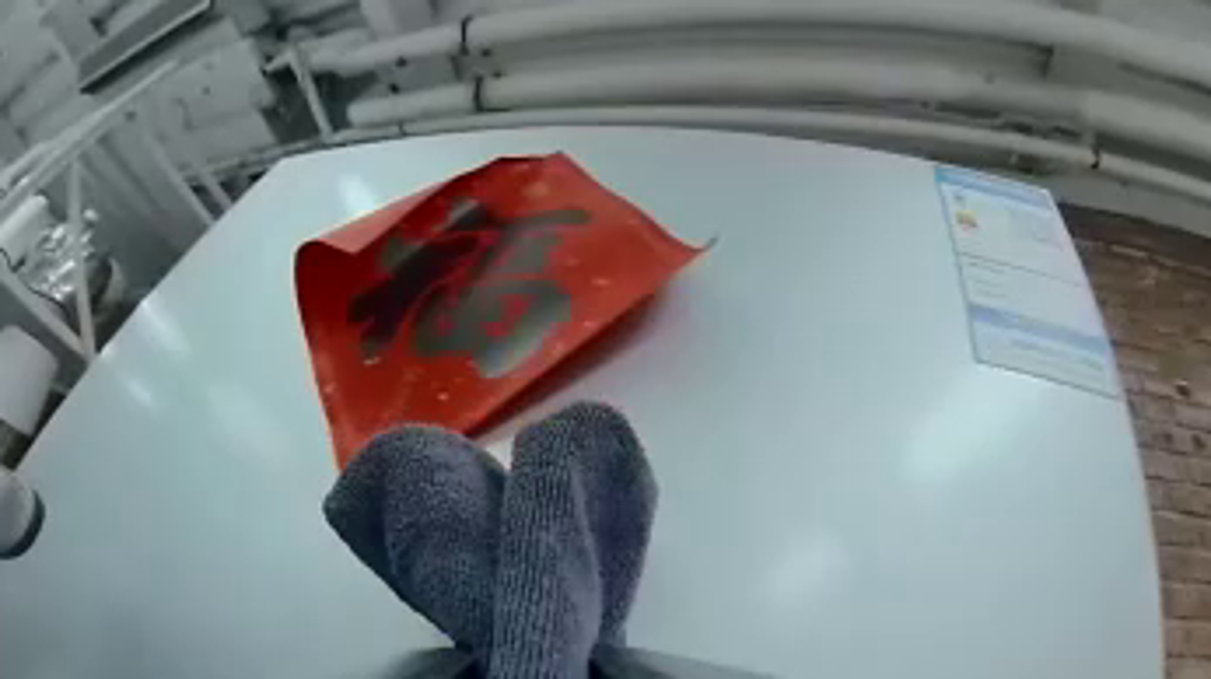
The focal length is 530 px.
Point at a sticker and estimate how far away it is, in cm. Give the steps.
Position in the image: (484, 295)
Edges: (313, 373), (654, 218)
Span in pixels = sqrt((654 - 313)^2 + (373 - 218)^2) = 375 px
Physical span: about 15.1 cm
Depth = focal length * physical span / span in pixels = 530 * 15.1 / 375 = 21.3 cm
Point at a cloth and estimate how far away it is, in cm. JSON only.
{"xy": [516, 537], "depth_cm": 10.2}
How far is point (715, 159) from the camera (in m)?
0.244
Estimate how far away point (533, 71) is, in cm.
126.4
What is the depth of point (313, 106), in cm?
151.8
